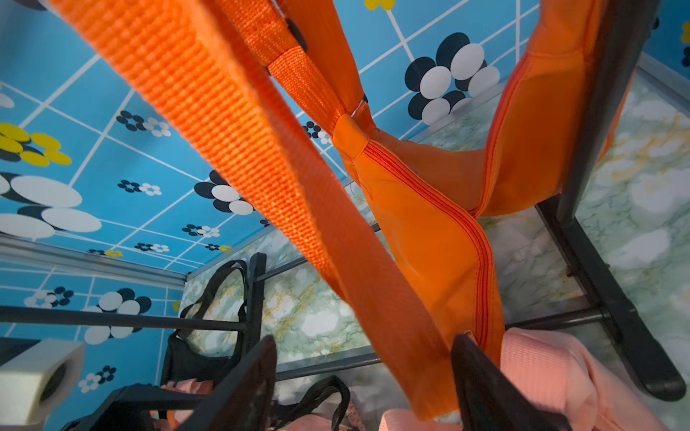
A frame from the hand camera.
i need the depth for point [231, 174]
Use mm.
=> 77 mm
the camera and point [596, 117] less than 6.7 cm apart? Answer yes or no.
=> no
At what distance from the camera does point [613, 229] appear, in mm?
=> 268 mm
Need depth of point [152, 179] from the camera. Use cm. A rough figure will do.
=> 50 cm
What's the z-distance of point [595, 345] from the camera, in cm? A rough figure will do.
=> 24 cm
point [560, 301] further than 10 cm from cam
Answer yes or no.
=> yes
